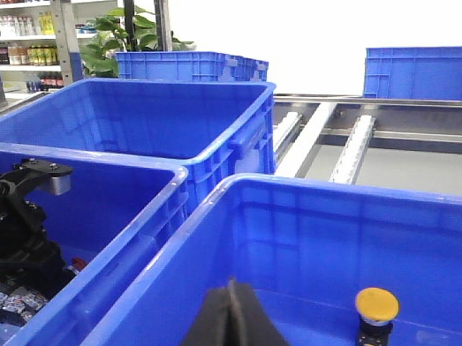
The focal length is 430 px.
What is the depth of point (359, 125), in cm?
98.6
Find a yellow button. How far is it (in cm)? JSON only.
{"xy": [375, 303], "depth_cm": 40.4}
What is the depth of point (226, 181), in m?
0.463
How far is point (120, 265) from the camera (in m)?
0.387
